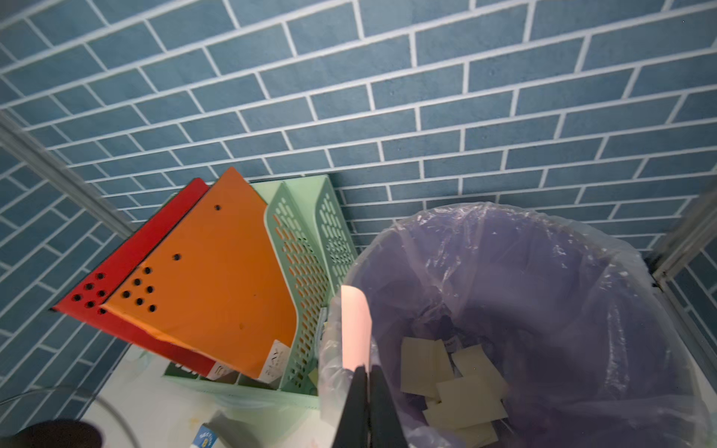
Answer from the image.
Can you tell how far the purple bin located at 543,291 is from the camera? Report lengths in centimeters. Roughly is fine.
28 centimetres
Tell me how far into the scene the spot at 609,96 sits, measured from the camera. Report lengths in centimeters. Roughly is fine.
30 centimetres
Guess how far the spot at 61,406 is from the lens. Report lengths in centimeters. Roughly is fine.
54 centimetres
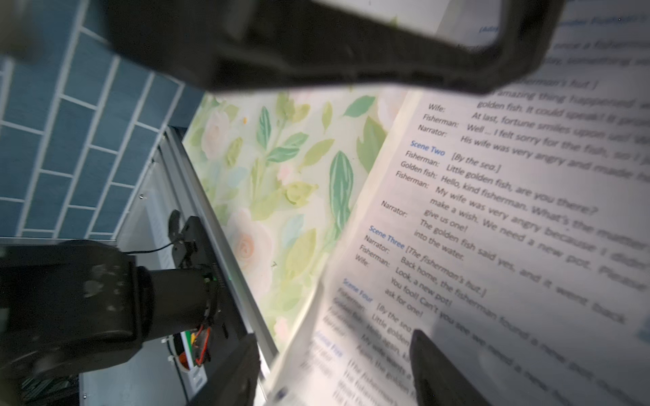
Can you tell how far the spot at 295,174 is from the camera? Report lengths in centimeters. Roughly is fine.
21 centimetres
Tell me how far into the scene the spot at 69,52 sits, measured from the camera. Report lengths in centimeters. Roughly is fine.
28 centimetres
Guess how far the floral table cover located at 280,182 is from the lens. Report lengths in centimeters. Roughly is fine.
22 centimetres
